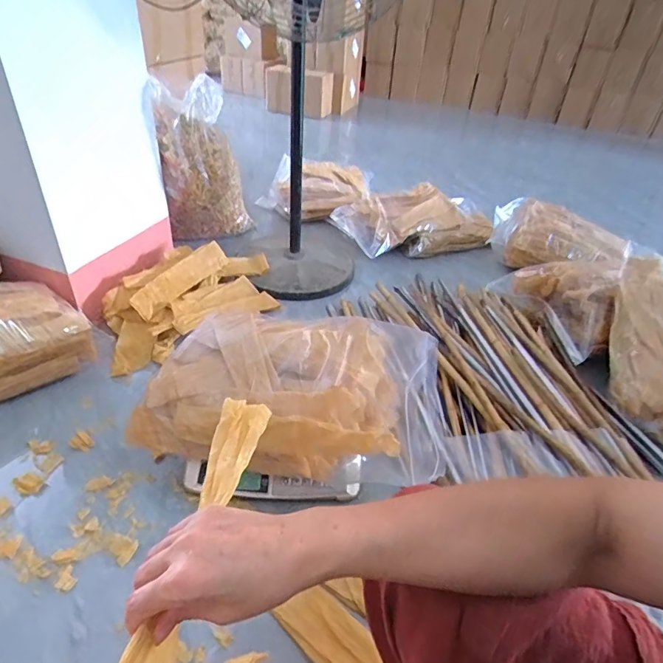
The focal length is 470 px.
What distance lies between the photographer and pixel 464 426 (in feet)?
3.29

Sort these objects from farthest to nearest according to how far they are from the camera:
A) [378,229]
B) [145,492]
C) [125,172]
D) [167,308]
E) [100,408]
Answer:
[378,229], [125,172], [167,308], [100,408], [145,492]

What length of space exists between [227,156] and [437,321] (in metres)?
0.77

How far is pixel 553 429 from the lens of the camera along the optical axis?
0.92 metres

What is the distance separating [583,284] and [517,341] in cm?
27.1

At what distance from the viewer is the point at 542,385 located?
101.8 centimetres

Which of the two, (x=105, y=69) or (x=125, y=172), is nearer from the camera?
(x=105, y=69)

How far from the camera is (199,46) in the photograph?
66.88 inches

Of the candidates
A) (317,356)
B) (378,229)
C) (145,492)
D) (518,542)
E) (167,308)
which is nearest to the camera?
(518,542)

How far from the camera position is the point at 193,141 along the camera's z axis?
1294 millimetres

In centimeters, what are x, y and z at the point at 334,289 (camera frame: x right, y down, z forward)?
(0.8, -12.8, 143.8)

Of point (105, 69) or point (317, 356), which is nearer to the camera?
point (317, 356)

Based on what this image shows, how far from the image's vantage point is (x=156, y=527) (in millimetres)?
811

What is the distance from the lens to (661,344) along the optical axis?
3.421 feet

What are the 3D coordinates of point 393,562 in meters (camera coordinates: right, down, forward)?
(0.044, 0.163, 0.330)

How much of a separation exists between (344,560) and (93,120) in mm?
1373

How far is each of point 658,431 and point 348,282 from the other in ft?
2.81

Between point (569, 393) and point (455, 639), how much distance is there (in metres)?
0.81

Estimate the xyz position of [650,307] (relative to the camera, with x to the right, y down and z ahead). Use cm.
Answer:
(77.8, -5.8, 113.8)

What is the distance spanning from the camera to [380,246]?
1574 mm

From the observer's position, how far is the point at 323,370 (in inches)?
30.51

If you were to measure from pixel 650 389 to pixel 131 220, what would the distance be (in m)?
1.48
